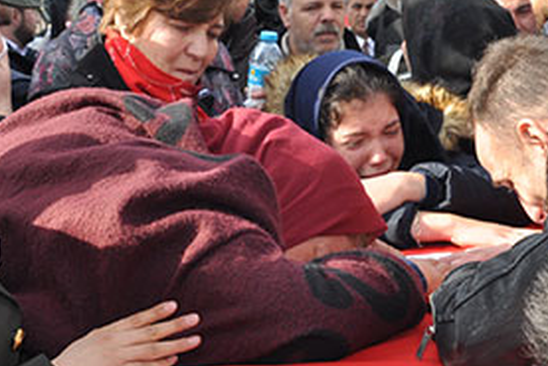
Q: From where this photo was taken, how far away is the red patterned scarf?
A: About 7.4 feet.
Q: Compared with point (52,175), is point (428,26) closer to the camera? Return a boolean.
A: False
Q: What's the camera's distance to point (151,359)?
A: About 5.4 feet.
